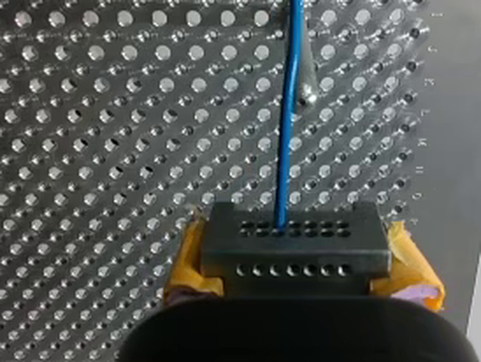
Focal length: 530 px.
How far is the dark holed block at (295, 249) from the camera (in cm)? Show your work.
Physical size ≈ 4.1 cm
Endpoints: (202, 249), (388, 249)
Apparent size = 388 - 202 = 186 px
Distance = focal length × physical size / apparent size = 530 × 4.1 / 186 = 11.7 cm
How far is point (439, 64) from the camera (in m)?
0.323
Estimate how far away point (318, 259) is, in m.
0.115
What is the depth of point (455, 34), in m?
0.315
